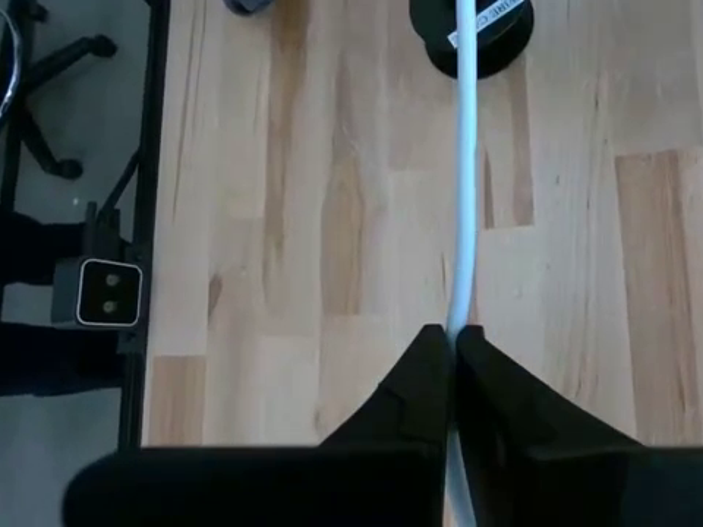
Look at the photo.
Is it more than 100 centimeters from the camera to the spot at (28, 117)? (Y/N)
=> Y.
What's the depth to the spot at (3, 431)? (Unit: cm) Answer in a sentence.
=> It's about 152.1 centimeters away.
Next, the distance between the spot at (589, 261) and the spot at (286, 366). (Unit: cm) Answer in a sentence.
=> I get 19.3 centimeters.
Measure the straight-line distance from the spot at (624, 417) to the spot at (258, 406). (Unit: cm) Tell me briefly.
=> Just about 21.6 centimeters.
